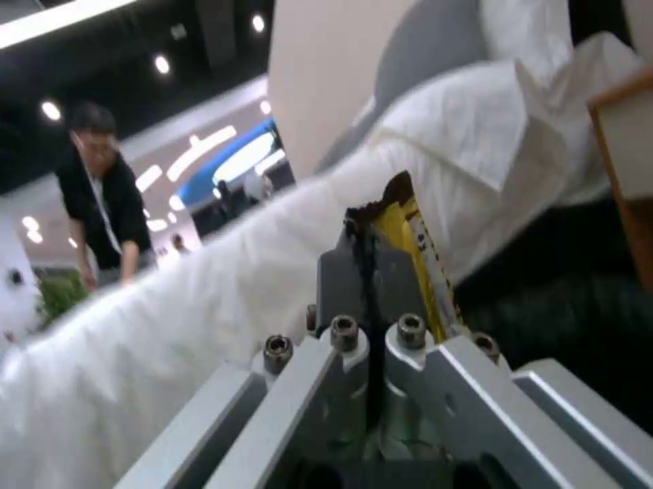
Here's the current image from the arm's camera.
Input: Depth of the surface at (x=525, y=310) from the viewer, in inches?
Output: About 29 inches.
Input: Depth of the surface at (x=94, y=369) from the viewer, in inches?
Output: About 18 inches.
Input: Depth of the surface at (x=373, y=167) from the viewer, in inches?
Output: About 24 inches.
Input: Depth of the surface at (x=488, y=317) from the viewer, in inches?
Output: About 28 inches.
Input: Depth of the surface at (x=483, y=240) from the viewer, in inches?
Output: About 25 inches.
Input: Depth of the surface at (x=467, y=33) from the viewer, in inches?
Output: About 32 inches.
